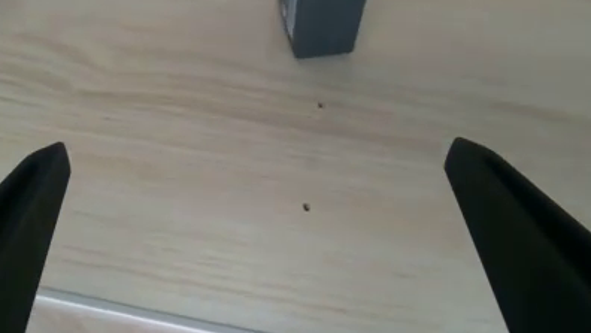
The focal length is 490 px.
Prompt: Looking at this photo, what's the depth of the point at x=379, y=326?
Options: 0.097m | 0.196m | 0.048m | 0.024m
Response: 0.196m

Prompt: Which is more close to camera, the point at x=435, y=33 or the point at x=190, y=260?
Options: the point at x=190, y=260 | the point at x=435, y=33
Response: the point at x=190, y=260

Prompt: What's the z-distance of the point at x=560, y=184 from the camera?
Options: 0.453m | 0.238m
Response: 0.238m

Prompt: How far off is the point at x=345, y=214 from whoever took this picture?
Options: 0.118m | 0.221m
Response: 0.221m

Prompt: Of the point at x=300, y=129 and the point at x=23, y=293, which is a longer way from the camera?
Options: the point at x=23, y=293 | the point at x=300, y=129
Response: the point at x=300, y=129

